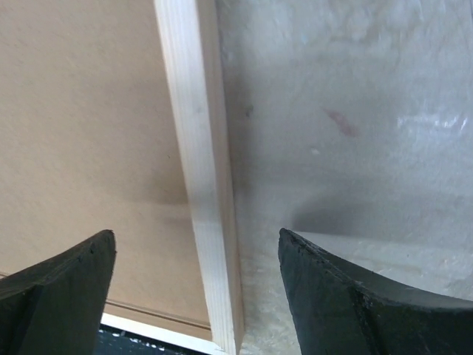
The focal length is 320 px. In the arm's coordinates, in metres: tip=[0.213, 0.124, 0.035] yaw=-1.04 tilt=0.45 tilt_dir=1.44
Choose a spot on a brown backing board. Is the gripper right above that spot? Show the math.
Brown backing board: pixel (31, 160)
Spot straight below the gripper: (201, 228)
Offset right in the image ≈ -0.116 m
Offset up in the image ≈ 0.010 m
Image right, in the arm's axes = (cos(yaw), sin(yaw)) = (cos(-1.04), sin(-1.04)) = (0.506, -0.862)
Image up, in the arm's axes = (-sin(yaw), cos(yaw)) = (0.862, 0.506)
Move = offset right × image right + offset up × image up = -0.116 × (0.506, -0.862) + 0.010 × (0.862, 0.506) = (-0.050, 0.105) m
New position = tip + move = (0.213, 0.124) + (-0.050, 0.105) = (0.163, 0.229) m
Distance to move = √((-0.050)² + 0.105²) = 0.116 m
Lined up (within 0.02 m)? 0.116 ≥ 0.02, so no
